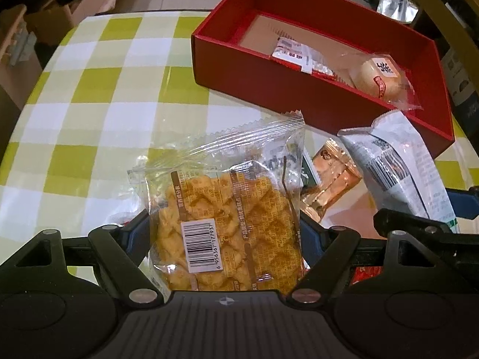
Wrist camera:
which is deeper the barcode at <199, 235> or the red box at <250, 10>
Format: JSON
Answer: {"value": "red box"}
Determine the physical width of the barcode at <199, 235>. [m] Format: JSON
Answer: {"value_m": 0.016}
